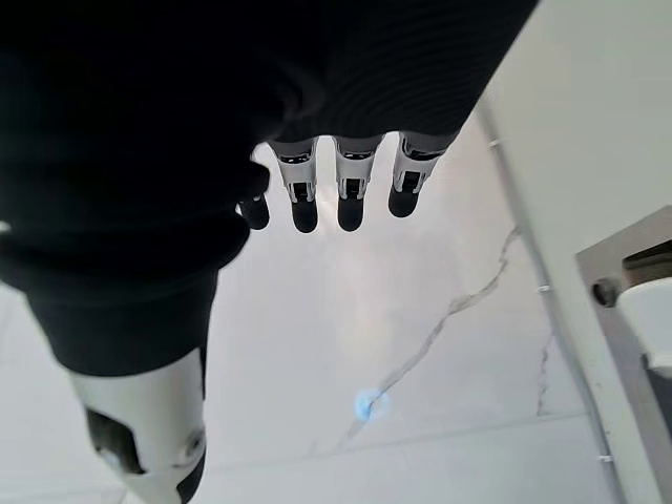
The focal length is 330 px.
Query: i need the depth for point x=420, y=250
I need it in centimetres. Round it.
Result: ~49 cm
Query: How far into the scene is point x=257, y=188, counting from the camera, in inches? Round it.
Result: ~3 in
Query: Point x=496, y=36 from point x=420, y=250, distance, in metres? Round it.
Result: ~0.44 m
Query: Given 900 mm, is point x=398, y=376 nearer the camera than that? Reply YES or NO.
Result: YES
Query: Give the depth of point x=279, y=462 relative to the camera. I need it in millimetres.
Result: ~422 mm
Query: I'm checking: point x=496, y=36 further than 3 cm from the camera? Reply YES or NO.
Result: YES
